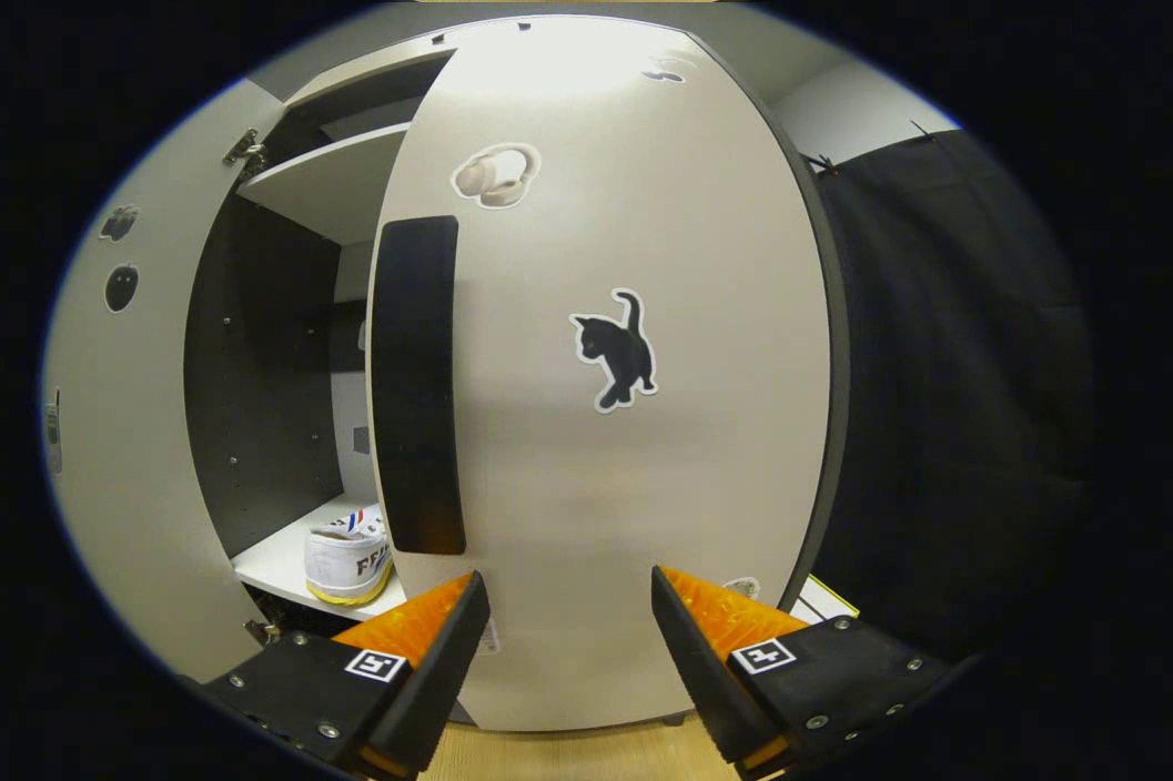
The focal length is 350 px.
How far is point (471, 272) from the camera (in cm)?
15.0
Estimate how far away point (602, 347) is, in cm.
15.8
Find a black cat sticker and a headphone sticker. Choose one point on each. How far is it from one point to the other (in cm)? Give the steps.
Black cat sticker: at (616, 350), depth ~ 15.8 cm
Headphone sticker: at (495, 178), depth ~ 14.4 cm
Offset across the image ~ 12.0 cm
Depth offset = 15.8 - 14.4 = 1.4 cm
Distance = sqrt(offset across the image**2 + depth offset**2) = sqrt(12.0**2 + 1.4**2) = 12.1 cm
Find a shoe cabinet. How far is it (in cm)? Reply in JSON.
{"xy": [277, 367], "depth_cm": 39.8}
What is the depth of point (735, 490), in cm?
17.1
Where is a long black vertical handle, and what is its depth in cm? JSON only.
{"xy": [417, 383], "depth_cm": 12.0}
